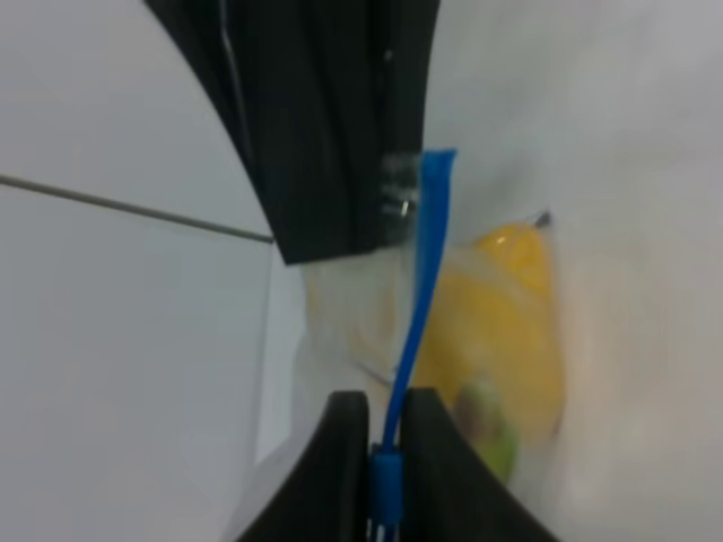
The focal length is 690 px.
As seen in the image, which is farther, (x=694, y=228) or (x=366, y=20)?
(x=694, y=228)

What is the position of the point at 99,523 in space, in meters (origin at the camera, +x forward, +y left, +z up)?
(0.474, 0.178, -0.175)

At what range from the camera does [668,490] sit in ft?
0.84

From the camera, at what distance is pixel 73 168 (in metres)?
0.49

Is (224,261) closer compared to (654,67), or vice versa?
(654,67)

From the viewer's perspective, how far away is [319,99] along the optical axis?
0.440ft

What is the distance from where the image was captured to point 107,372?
49.0cm

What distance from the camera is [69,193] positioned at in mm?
491

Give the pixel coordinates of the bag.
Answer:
(497, 340)

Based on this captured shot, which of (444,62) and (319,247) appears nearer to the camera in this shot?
(319,247)

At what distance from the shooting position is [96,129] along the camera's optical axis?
20.01 inches

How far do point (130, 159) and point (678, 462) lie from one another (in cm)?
42.1

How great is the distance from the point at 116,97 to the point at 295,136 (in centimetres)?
43.0

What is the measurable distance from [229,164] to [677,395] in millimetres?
403

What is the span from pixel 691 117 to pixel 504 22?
156 mm

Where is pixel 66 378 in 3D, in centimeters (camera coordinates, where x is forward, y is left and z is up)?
(47.3, 20.1, -7.6)

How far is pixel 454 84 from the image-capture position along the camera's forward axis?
44.0 centimetres

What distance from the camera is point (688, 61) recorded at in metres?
0.29
